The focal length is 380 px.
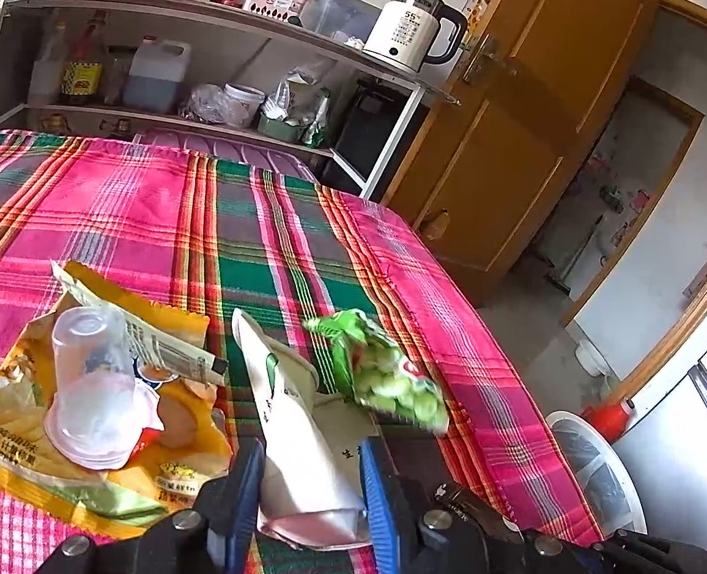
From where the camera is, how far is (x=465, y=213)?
1.300 metres

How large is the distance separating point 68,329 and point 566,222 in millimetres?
3622

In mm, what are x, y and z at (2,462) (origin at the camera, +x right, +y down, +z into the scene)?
(-106, 48, 67)

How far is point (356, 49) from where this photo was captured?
72.2 cm

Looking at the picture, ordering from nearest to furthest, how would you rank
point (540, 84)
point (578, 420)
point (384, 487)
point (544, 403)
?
point (384, 487) → point (578, 420) → point (540, 84) → point (544, 403)

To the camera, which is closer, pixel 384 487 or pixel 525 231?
pixel 384 487

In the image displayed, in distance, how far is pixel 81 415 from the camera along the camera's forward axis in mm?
99

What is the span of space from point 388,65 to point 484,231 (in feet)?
2.675

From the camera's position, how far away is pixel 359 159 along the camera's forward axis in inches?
44.40

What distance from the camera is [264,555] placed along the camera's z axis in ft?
0.346

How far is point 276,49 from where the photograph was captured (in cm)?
104.2

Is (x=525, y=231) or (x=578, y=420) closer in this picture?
(x=578, y=420)

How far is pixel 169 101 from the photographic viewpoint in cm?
87.8

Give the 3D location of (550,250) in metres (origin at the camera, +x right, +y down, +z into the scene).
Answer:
(1.826, -0.395, 3.149)

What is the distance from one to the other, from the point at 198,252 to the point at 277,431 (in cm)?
16.6

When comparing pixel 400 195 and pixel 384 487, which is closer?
pixel 384 487

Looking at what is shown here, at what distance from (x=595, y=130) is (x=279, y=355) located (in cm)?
169.6

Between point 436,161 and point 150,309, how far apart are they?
108.2cm

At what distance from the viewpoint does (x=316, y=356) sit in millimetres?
202

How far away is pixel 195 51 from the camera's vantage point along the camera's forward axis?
36.41 inches

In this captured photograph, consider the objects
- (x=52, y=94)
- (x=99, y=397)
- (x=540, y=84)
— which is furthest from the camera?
(x=540, y=84)

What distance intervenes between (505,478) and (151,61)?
1.127 meters

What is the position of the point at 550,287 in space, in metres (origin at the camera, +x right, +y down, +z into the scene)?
(1.791, -0.065, 3.092)
